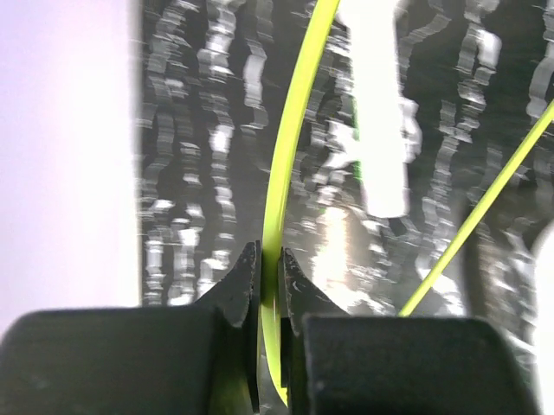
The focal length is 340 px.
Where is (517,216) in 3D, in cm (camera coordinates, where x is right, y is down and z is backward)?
(18.4, 0.5, -25.7)

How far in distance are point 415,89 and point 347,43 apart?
0.073 m

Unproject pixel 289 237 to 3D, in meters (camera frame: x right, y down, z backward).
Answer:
(0.011, 0.025, -0.323)

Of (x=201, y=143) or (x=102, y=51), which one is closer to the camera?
(x=201, y=143)

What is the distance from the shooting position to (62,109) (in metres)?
0.368

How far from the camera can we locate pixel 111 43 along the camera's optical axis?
1.292 feet

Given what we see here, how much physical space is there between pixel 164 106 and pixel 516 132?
1.083 feet

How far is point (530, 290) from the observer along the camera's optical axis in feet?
0.841

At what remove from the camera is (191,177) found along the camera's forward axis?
35.9 centimetres

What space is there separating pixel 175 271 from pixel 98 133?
19.2cm

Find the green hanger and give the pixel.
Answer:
[290, 156]

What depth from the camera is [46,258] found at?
357 mm

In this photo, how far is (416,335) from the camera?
34 mm

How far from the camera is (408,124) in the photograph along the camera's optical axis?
28.1 centimetres

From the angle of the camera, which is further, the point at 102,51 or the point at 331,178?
the point at 102,51

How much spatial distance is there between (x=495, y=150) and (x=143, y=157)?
1.129 ft

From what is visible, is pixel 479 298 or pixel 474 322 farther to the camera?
pixel 479 298

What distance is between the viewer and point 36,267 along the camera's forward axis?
0.348m
